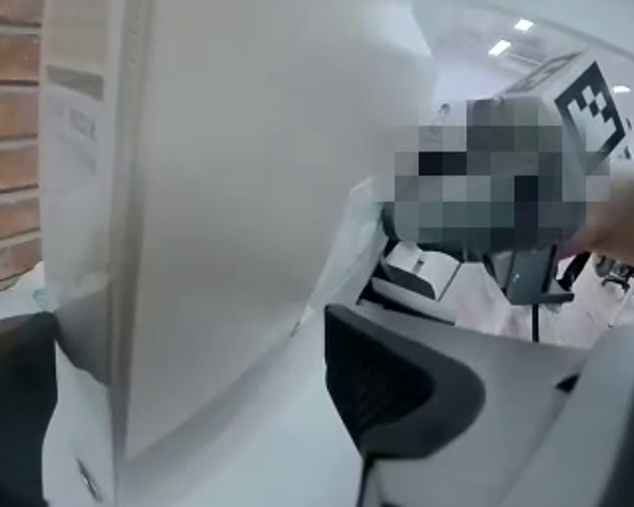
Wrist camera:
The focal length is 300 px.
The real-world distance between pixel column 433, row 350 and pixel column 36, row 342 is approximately 9.4cm.
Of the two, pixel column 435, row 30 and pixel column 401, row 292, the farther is pixel column 435, row 30.
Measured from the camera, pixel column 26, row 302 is 22.4cm away.
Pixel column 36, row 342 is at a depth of 5.6cm.
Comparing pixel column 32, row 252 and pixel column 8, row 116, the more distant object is pixel column 32, row 252.
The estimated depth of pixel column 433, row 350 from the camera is 7.2cm.
